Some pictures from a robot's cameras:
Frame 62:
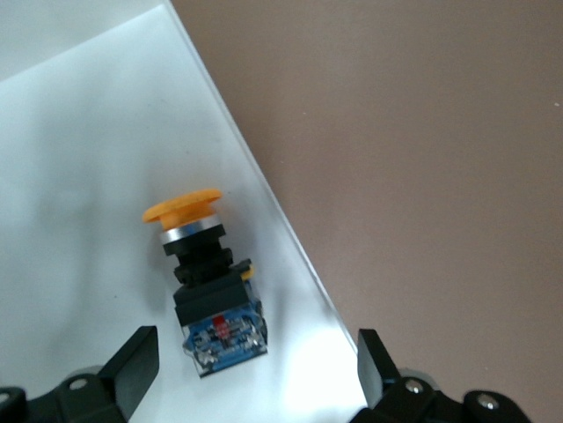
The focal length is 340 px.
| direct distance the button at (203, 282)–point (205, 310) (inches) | 0.5 |
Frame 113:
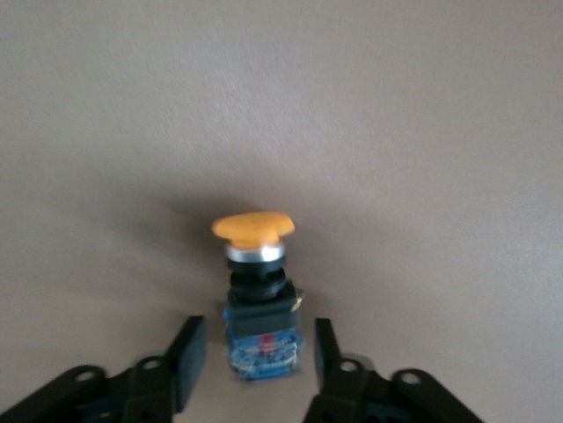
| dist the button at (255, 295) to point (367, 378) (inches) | 2.4 |
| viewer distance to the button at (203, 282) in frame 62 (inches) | 5.9 |
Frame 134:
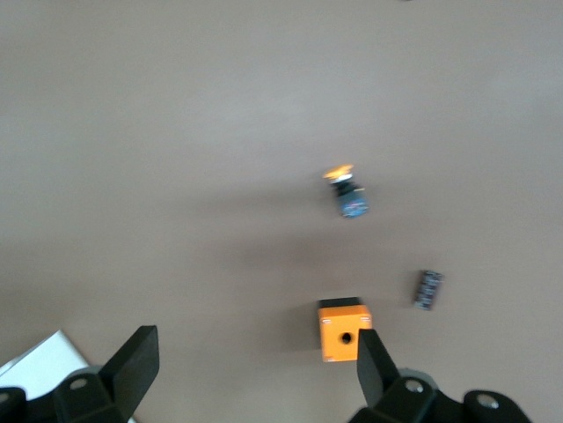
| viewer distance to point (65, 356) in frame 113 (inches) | 7.0 |
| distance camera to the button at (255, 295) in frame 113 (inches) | 6.1 |
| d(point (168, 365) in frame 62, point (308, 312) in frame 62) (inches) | 3.1 |
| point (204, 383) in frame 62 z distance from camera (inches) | 7.1 |
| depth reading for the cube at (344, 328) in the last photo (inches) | 20.4 |
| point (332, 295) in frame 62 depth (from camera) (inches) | 15.2 |
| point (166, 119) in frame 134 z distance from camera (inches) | 20.5 |
